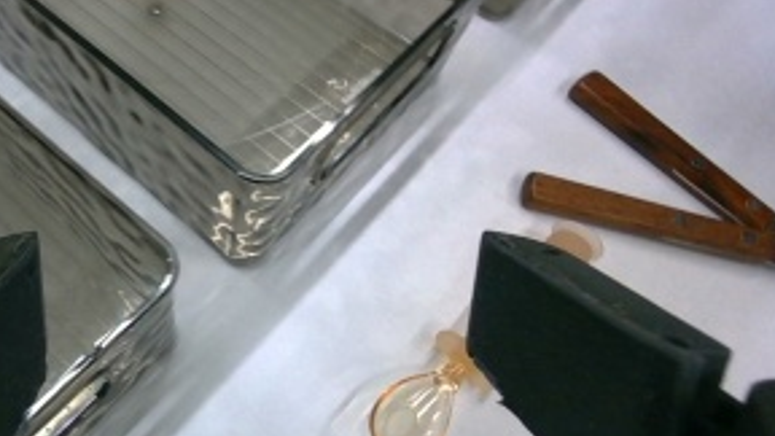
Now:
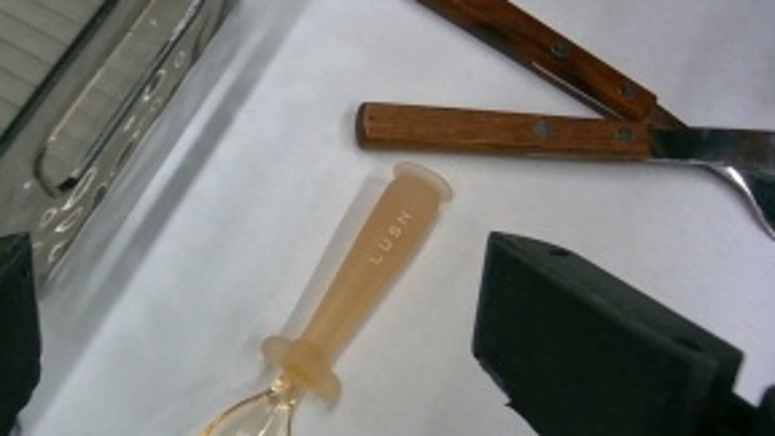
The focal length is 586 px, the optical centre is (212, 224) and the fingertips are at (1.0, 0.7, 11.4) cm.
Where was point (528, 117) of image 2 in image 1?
[668, 209]
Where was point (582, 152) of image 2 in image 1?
[711, 244]
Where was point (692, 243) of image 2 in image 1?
out of view
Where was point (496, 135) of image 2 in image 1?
[639, 217]
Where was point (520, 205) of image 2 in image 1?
[653, 277]
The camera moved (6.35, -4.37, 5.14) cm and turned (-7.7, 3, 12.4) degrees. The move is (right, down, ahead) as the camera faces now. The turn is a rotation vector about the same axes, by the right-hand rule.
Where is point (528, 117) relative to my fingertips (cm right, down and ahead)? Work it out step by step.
In image 1: (668, 209)
Lens distortion: small
With the camera's turn undone = (668, 209) rotated by (7.7, -3, -12.4) degrees = (609, 39)
Parallax in x = 609 - 528 = 81 px
Pixels from centre = 609 - 212 = 397 px
Depth = (focal length * move right - pixels from centre * move ahead) / parallax = (586 * 6.35 - 397 * 5.14) / 81 = (3721.1 - 2040.58) / 81 = 1680.52 / 81 = 20.7 cm
Right of the camera = (x - centre x) * depth / focal length = (528 - 212) * 20.7 / 586 = 11.2 cm
Down from the camera = (y - centre y) * depth / focal length = (117 - 224) * 20.7 / 586 = -3.8 cm
Offset = (right, down, depth) - fingertips = (11.2, -3.8, 20.7) - (1.0, 0.7, 11.4) = (10.2, -4.5, 9.3) cm
Between the fingers? no
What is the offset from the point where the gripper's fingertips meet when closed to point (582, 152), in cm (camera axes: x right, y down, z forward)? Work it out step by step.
In image 1: (711, 244)
Lens distortion: small
With the camera's turn undone = (711, 244) rotated by (7.7, -3, -12.4) degrees = (653, 64)
Parallax in y = 64 - 152 = -88 px
Pixels from centre = 64 - 224 = -160 px
Depth = (focal length * move down - pixels from centre * move ahead) / parallax = (586 * (-4.37) - (-160) * 5.14) / (-88) = (-2560.82 - (-822.4)) / (-88) = -1738.42 / (-88) = 19.8 cm
Right of the camera = (x - centre x) * depth / focal length = (582 - 212) * 19.8 / 586 = 12.5 cm
Down from the camera = (y - centre y) * depth / focal length = (152 - 224) * 19.8 / 586 = -2.4 cm
Offset = (right, down, depth) - fingertips = (12.5, -2.4, 19.8) - (1.0, 0.7, 11.4) = (11.5, -3.1, 8.4) cm
Between the fingers? no
